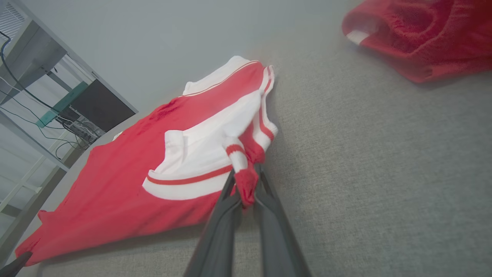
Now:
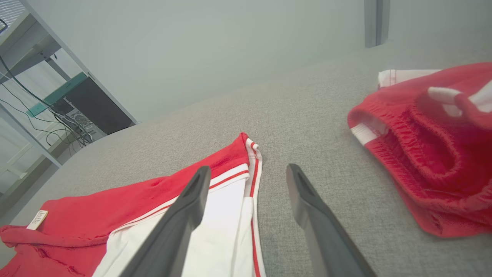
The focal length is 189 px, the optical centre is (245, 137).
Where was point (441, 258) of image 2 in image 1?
[437, 97]
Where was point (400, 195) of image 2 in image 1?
[395, 70]
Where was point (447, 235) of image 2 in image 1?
[438, 75]
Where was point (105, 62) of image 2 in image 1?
[107, 58]
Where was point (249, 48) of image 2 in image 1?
[242, 23]
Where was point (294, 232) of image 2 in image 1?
[309, 119]
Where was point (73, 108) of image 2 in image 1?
[79, 115]
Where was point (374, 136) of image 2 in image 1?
[367, 35]
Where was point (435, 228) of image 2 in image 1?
[428, 76]
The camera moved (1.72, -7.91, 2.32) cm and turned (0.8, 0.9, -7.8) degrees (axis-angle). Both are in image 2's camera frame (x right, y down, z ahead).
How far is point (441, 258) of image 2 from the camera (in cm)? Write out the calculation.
In image 1: (437, 97)
Lens distortion: too large to triangulate
Estimated depth ~ 10.4 cm
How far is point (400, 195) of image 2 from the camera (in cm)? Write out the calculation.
In image 1: (395, 70)
Lens distortion: small
Without the rotation = (395, 70) rotated by (-0.8, -0.9, 7.8) degrees = (397, 94)
Disparity in y = 94 - 195 = -101 px
Pixels from centre = 94 - 137 = -43 px
Depth = (focal length * move down - pixels from centre * move ahead) / disparity = (189 * (-7.91) - (-43) * 2.32) / (-101) = (-1494.99 - (-99.76)) / (-101) = -1395.23 / (-101) = 13.8 cm
